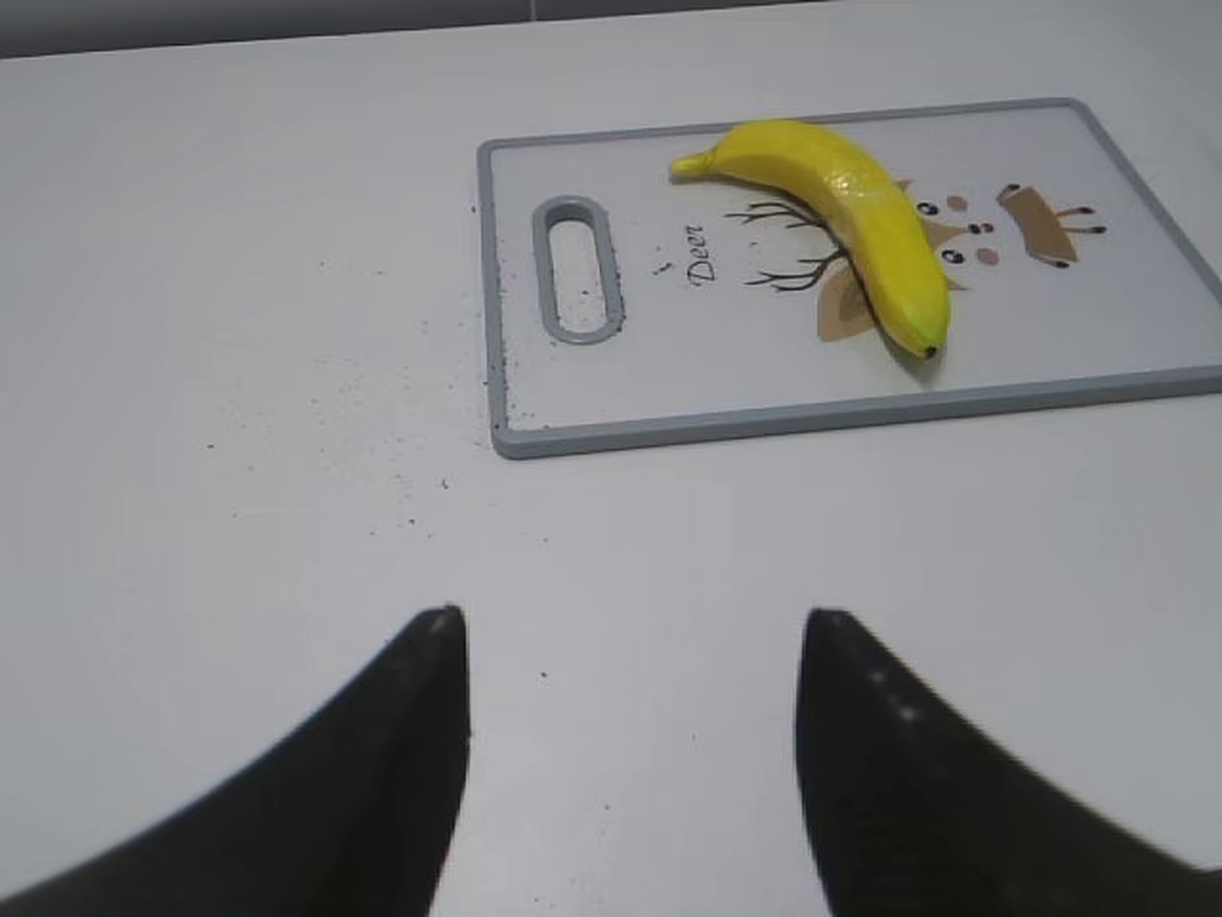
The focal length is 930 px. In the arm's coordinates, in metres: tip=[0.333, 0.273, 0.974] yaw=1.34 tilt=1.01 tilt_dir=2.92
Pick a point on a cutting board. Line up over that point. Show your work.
Cutting board: pixel (1146, 335)
Spot straight below the gripper: below the picture
Error right in the picture ≈ 0.237 m
Error up in the picture ≈ 0.257 m
Picture right, in the arm's axes = (cos(yaw), sin(yaw)) = (cos(1.34), sin(1.34)) = (0.229, 0.973)
Picture up, in the arm's axes = (-sin(yaw), cos(yaw)) = (-0.973, 0.229)
Move = error right × picture right + error up × picture up = 0.237 × (0.229, 0.973) + 0.257 × (-0.973, 0.229) = (-0.196, 0.289) m
Goal = tip + move = (0.333, 0.273) + (-0.196, 0.289) = (0.137, 0.562) m
Distance to move = √((-0.196)² + 0.289²) = 0.349 m
Lined up already (within 0.02 m)? 0.349 ≥ 0.02, so no
